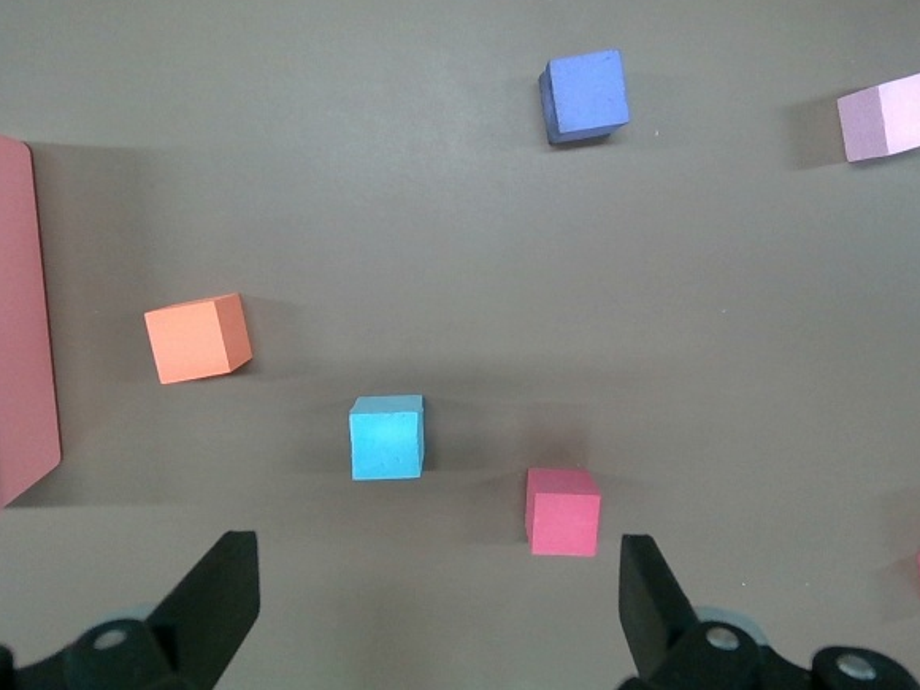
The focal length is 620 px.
### If the sky-blue block at 386,424 had been mistakenly moved to exactly where the red block at 562,498 is, which way would it need to go back in the image, left or right?
Left.

### Would the sky-blue block at 386,424 have to shift left in the image to move horizontally toward the resting blue cube at 582,91?
No.

### Are both of these false from the camera's view: 'the red block at 562,498 is right of the gripper' and 'the gripper is left of the red block at 562,498'?
No.

### If you scatter-plot the objects' pixel coordinates on matplotlib's default y-up axes without inverting them, which of the red block at 562,498 or the resting blue cube at 582,91 is plotted lower?
The resting blue cube.

